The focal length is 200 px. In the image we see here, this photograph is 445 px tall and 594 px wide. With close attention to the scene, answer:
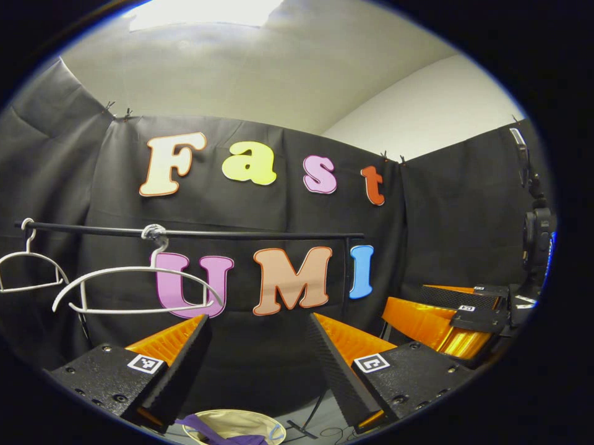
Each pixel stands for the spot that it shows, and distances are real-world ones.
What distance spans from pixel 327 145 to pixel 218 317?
1.046 m

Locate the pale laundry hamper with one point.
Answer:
(261,421)

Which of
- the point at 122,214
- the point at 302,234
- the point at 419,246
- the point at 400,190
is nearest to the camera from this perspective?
the point at 302,234

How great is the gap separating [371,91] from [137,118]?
6.356 ft

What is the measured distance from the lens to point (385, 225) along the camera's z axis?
2.977ft

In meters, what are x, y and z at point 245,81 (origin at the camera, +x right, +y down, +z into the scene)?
(-0.410, -1.580, 1.434)

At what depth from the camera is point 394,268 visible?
2.728 ft

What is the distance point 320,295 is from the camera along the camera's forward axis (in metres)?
0.717

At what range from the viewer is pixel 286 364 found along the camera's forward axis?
60.7cm

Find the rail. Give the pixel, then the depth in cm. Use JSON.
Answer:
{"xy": [248, 234], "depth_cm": 35.8}

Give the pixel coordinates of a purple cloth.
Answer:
(229, 437)

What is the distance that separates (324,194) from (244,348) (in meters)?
0.792

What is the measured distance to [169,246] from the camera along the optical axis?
1.853 ft

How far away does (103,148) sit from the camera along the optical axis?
0.482 meters

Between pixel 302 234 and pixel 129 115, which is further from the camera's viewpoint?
pixel 129 115

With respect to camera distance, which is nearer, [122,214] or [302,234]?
[302,234]

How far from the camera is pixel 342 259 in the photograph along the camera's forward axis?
0.823 m

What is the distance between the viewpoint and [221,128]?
2.563 ft

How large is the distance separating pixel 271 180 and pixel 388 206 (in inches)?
24.14

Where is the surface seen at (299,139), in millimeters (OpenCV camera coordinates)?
(27, -484, 939)
